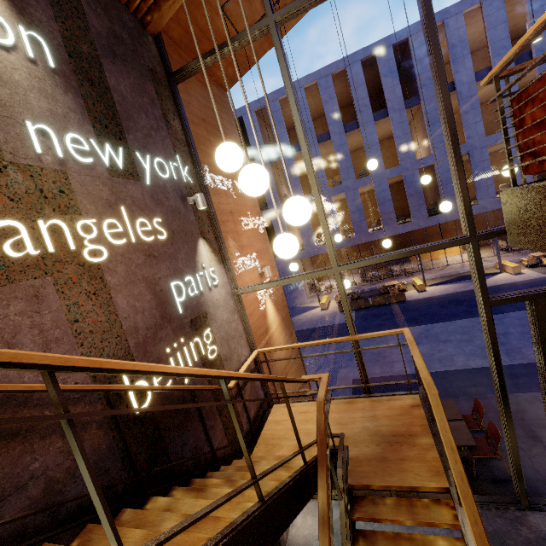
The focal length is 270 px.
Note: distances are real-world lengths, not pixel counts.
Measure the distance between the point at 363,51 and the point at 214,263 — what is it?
20.9 meters

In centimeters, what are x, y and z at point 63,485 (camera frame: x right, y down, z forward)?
(-162, 164, 211)

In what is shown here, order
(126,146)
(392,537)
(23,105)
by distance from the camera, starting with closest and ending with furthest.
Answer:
(23,105)
(392,537)
(126,146)

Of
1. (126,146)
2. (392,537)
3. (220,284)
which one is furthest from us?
(220,284)

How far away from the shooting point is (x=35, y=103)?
8.45ft

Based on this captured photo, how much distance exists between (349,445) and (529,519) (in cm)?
337

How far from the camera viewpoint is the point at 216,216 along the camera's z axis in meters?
5.23

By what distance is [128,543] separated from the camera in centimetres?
179

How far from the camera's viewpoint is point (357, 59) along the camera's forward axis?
18.3m

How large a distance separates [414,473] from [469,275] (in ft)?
61.6

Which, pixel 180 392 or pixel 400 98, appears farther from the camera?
pixel 400 98

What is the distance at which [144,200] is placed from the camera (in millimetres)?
3625

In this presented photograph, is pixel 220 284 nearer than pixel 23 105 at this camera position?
No

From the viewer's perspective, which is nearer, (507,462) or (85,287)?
(85,287)

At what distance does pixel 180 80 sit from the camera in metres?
4.87

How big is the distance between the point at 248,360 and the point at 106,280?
9.51 ft

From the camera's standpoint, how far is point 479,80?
1702cm

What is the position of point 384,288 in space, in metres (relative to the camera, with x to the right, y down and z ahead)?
(7.68, 1.09, 18.83)

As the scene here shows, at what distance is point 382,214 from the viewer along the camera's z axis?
65.0 ft

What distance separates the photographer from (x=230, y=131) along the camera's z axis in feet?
23.3

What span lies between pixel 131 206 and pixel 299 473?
362 centimetres

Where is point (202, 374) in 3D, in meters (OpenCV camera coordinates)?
(-0.46, 0.67, 1.80)

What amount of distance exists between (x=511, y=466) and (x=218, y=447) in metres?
4.79
